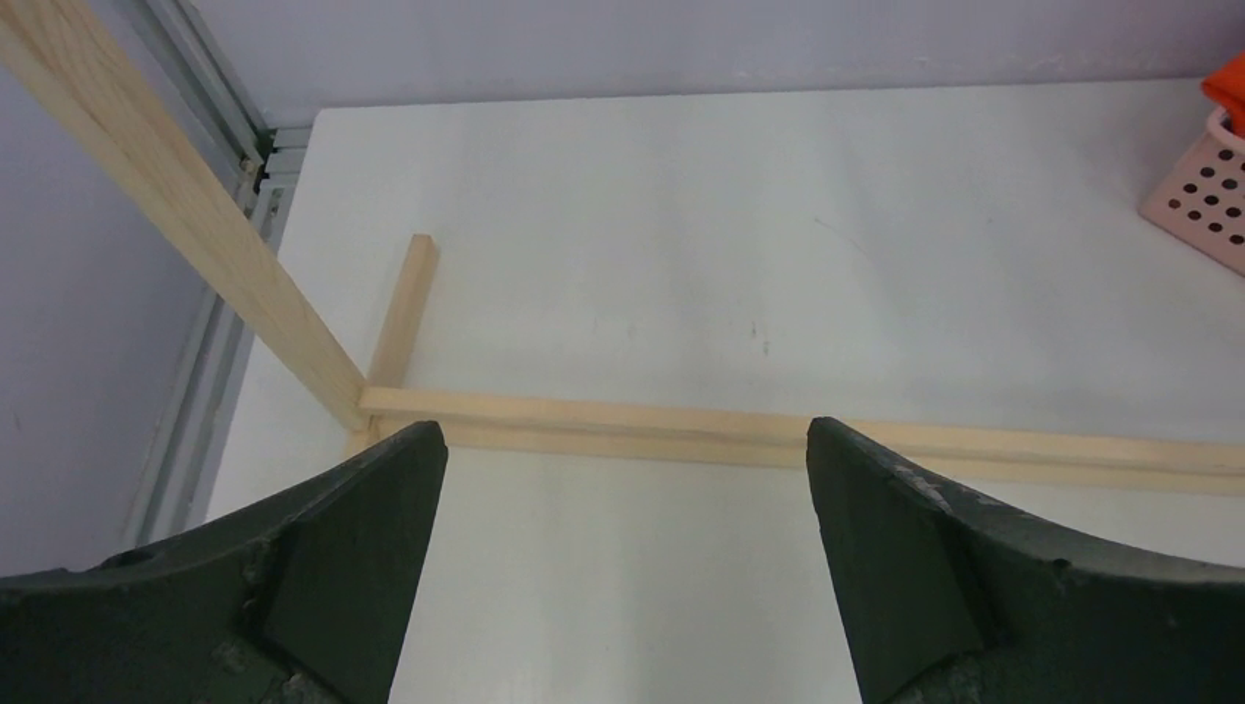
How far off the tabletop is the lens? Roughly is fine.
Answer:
14 inches.
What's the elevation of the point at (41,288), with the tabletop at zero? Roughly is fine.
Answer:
3 inches.
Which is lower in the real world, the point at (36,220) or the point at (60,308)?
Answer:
The point at (60,308).
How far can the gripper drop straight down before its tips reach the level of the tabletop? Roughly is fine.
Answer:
8 inches.
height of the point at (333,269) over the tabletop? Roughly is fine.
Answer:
0 inches.
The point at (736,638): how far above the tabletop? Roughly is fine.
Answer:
0 inches.
